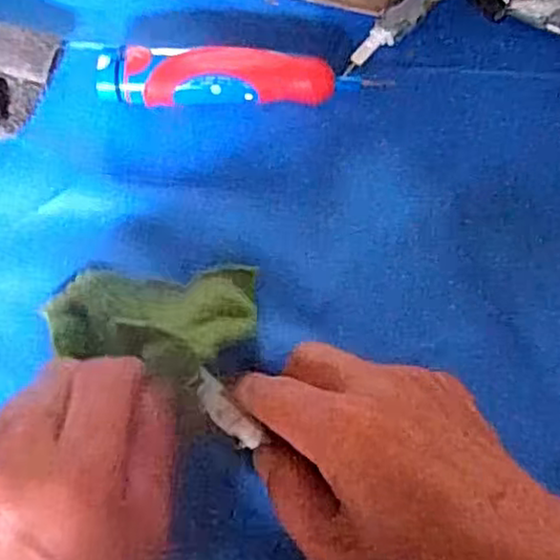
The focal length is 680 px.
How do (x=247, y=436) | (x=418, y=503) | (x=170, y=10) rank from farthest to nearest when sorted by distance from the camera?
(x=170, y=10) > (x=247, y=436) > (x=418, y=503)

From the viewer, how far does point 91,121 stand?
0.381 metres

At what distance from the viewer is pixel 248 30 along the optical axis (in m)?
0.406

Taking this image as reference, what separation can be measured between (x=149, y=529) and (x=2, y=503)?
5.7cm

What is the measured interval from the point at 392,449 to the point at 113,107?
240mm

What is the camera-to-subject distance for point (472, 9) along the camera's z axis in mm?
379

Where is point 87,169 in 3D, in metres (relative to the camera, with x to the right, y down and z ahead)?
(-0.106, -0.062, 0.380)

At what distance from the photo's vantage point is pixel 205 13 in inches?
15.91

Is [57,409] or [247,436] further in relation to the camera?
[247,436]

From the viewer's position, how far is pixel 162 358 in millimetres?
305

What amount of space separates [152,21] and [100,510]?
279mm

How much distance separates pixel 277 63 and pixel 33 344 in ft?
0.639

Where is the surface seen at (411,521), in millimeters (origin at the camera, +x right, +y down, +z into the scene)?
(47, 84, 251)

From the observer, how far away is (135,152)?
37.7 centimetres

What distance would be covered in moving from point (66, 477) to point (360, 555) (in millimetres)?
108

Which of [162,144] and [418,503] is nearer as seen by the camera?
[418,503]

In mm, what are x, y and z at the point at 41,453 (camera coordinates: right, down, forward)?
(-85, 61, 260)

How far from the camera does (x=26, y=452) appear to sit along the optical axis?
0.857ft

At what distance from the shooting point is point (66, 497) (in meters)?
0.254

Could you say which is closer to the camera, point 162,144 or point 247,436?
point 247,436

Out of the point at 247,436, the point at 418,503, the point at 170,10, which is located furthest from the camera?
the point at 170,10

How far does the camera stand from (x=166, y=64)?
14.33 inches

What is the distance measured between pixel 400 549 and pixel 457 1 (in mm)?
292
